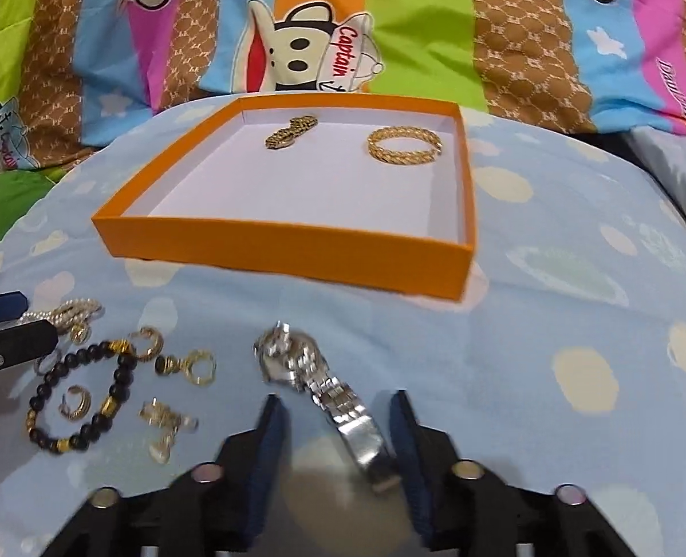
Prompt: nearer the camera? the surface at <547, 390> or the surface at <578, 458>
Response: the surface at <578, 458>

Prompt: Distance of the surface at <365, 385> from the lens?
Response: 12.8 centimeters

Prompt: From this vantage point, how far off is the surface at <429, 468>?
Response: 7.6 centimeters

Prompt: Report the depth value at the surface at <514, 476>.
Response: 9.9 centimeters

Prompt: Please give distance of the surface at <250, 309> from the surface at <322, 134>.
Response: 19.7 centimeters

